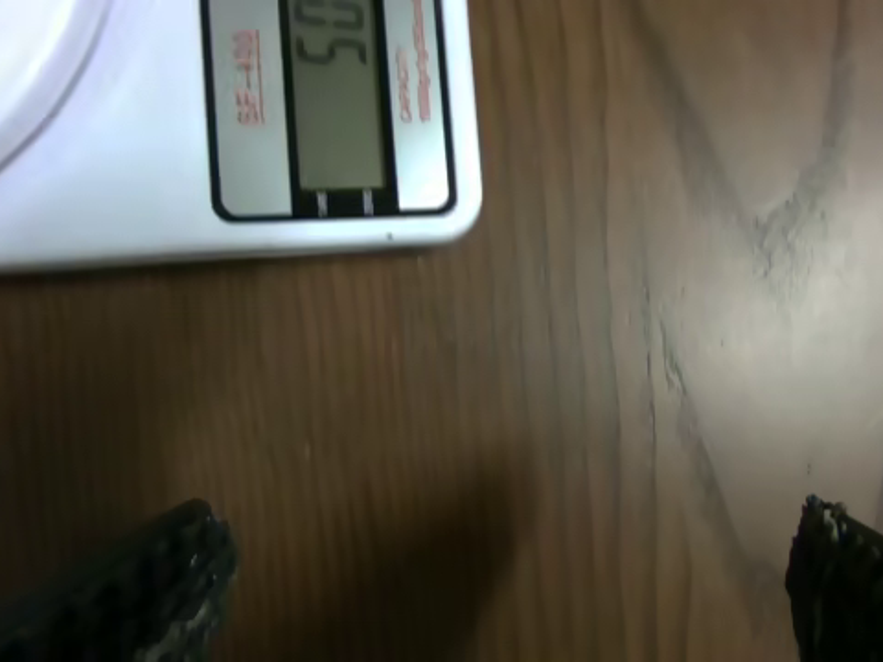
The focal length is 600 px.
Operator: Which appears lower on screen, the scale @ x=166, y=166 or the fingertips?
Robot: In the photo, the fingertips appear lower than the scale @ x=166, y=166.
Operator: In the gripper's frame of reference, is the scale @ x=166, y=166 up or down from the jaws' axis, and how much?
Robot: Shift 4.7 centimeters up.
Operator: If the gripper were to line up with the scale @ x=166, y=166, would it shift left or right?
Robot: Left, I think.
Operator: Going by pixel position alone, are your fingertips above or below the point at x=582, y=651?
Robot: The fingertips appear above the point at x=582, y=651 in the image.
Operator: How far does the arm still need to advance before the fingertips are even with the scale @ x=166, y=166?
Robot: Close to 6.6 centimeters.
